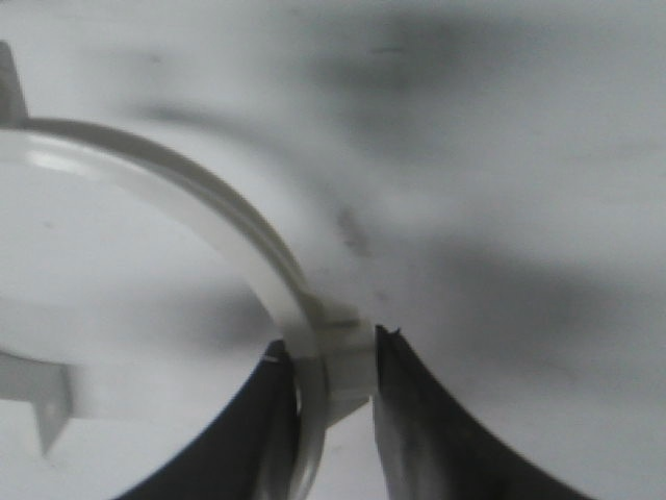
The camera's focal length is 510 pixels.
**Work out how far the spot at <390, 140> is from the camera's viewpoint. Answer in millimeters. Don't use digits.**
One hundred fifty-four millimetres

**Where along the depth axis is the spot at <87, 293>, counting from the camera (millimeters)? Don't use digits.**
One hundred sixty-four millimetres

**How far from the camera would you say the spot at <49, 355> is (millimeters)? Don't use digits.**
One hundred seventy millimetres

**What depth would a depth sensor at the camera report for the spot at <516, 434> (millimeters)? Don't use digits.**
One hundred eighty-three millimetres

